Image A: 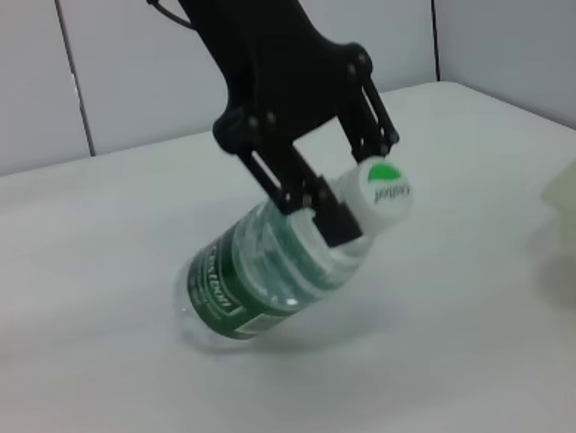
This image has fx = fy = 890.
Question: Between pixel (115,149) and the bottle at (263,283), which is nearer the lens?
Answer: the bottle at (263,283)

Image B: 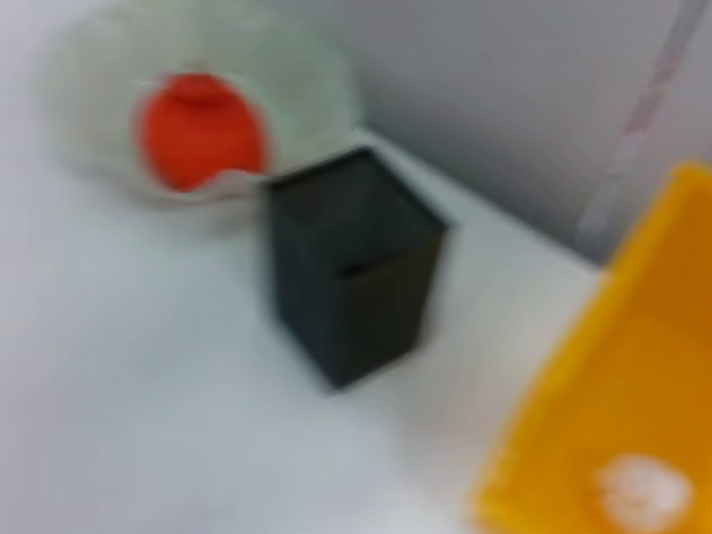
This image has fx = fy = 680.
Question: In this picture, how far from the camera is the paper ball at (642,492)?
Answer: 35.0 centimetres

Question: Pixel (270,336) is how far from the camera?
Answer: 42.0 centimetres

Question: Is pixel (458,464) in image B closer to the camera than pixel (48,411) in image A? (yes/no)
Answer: yes

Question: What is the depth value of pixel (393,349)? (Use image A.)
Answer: 51.4 centimetres

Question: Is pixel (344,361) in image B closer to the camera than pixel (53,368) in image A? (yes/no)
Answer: yes

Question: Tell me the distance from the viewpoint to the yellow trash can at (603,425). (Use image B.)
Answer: 39.7 centimetres

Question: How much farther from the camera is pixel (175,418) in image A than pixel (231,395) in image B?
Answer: 9.0 centimetres

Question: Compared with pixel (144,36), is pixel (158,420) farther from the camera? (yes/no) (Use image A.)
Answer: no

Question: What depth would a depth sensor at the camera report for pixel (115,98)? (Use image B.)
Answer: 52.2 centimetres

